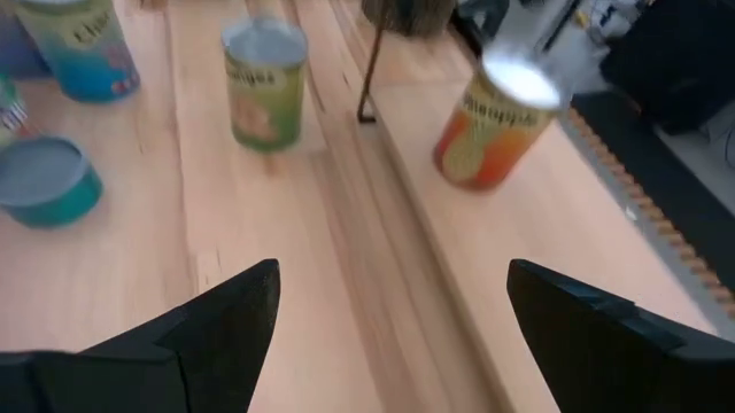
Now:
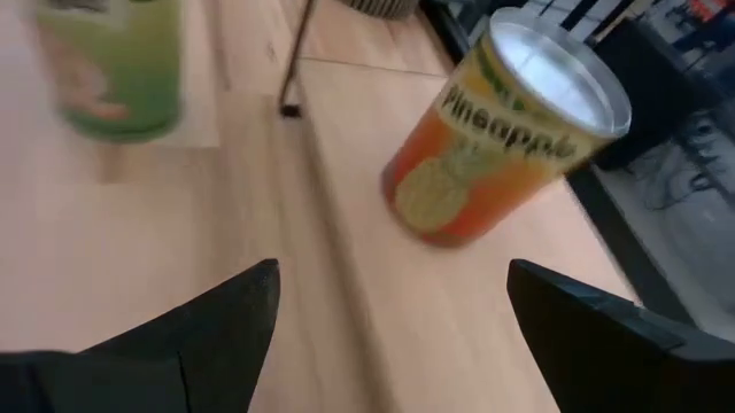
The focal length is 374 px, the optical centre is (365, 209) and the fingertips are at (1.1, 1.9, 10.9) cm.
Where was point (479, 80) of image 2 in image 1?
[478, 88]
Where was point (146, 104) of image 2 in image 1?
[285, 128]
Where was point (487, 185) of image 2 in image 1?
[494, 145]
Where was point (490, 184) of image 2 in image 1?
[495, 144]
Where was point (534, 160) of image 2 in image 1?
[516, 127]
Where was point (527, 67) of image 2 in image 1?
[505, 75]
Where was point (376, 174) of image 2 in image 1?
[428, 151]
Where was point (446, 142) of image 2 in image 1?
[467, 124]
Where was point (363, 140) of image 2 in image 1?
[418, 131]
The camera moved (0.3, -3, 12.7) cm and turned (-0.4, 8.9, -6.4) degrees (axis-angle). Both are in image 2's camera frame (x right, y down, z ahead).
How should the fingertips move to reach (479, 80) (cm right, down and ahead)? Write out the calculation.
In image 1: (478, 88)
Lens distortion: small
Corrected for the turn = (478, 88) rotated by (0.4, -8.9, 6.4) degrees = (430, 99)
Shift in x = 430 - 479 = -49 px
Pixels from centre = 430 - 365 = 65 px
Depth = (focal length * move right - pixels from centre * move ahead) / shift = (374 * 0.3 - 65 * 12.7) / (-49) = (112.2 - 825.5) / (-49) = -713.3 / (-49) = 14.6 cm
Right of the camera = (x - centre x) * depth / focal length = (479 - 365) * 14.6 / 374 = 4.5 cm
Down from the camera = (y - centre y) * depth / focal length = (80 - 209) * 14.6 / 374 = -5.0 cm
From the fingertips = (right, down, depth) - fingertips = (4.5, -5.0, 14.6) - (1.1, 1.9, 10.9) = (3.4, -6.9, 3.7) cm
Would the fingertips close on that exact spot? no
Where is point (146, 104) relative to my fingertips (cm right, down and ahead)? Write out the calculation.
In image 1: (285, 128)
Lens distortion: small
Corrected for the turn = (285, 128) rotated by (0.4, -8.9, 6.4) degrees = (232, 109)
Shift in x = 232 - 146 = 86 px
Pixels from centre = 232 - 365 = -133 px
Depth = (focal length * move right - pixels from centre * move ahead) / shift = (374 * 0.3 - (-133) * 12.7) / 86 = (112.2 - (-1689.1)) / 86 = 1801.3 / 86 = 20.9 cm
Right of the camera: about -12.4 cm
Down from the camera: about -5.9 cm
From the fingertips = (right, down, depth) - fingertips = (-12.4, -5.9, 20.9) - (1.1, 1.9, 10.9) = (-13.5, -7.8, 10.0) cm
Would the fingertips close on that exact spot? no
